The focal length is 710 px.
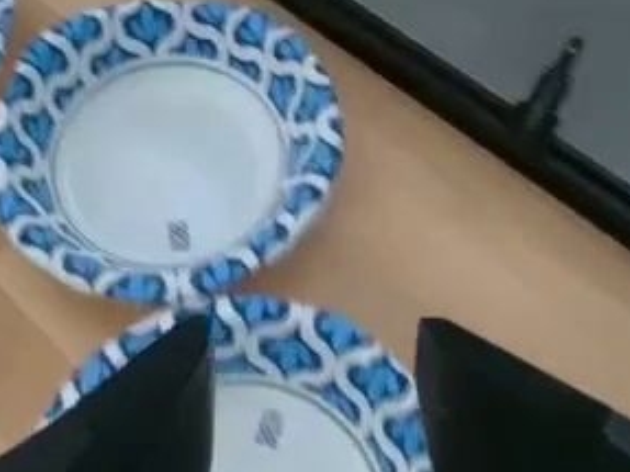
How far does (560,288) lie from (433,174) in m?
0.09

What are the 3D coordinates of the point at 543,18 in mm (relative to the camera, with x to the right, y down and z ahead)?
(487, -470, 1580)

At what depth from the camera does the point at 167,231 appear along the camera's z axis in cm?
37.2

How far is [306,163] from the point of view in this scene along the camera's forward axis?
1.177ft

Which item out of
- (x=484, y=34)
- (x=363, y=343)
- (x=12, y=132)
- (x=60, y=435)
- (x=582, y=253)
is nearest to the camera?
(x=60, y=435)

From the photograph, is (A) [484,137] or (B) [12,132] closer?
(B) [12,132]

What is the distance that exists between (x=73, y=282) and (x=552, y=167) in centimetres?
25.8

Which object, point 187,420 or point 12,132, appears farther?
point 12,132

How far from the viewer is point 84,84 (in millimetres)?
393

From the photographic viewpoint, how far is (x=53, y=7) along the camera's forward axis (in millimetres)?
438

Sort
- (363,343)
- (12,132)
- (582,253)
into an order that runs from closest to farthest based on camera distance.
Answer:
(363,343) < (12,132) < (582,253)

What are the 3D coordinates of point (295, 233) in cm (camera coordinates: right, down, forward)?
(-1.0, -0.1, 33.2)

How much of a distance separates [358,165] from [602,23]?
139.0 cm

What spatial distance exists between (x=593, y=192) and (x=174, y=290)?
9.00 inches

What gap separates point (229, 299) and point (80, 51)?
0.17 m

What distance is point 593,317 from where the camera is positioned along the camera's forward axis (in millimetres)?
371

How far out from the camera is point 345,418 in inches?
12.89

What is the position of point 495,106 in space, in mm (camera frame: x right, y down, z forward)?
(99, -72, 407)

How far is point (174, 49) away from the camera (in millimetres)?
405

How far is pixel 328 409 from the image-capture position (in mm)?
331

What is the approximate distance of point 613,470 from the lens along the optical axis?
6.6 cm

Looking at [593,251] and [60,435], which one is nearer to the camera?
[60,435]

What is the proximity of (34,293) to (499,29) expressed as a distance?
1.40 metres
